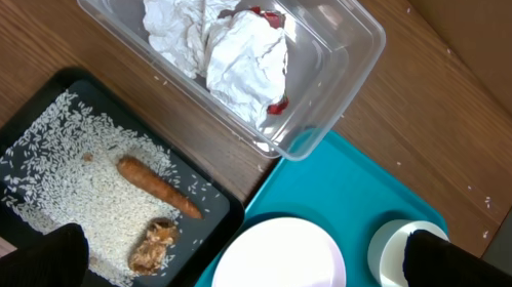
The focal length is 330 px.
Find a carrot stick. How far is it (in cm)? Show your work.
Pixel: (135, 171)
Edge pixels: (119, 160), (199, 217)
Size in the image = sqrt((199 - 119)^2 + (217 - 160)^2) = 98 px
Physical size: about 11.9 cm
Depth = focal length * physical size / size in the image = 330 * 11.9 / 98 = 40.1 cm
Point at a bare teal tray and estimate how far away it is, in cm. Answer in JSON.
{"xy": [331, 190], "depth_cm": 47.3}
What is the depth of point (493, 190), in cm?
55.1
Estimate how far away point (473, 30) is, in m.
0.467
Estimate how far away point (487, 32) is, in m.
0.453
